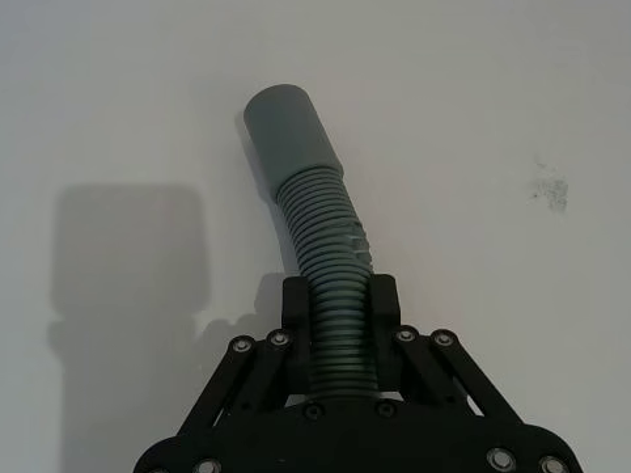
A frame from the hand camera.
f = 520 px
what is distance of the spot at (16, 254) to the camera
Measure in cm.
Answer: 15.7
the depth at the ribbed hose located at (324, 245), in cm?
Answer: 16.5
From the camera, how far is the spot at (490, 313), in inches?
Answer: 6.0
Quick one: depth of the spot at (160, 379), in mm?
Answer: 141
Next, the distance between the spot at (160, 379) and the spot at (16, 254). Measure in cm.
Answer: 6.1
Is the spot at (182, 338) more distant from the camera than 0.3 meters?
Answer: no
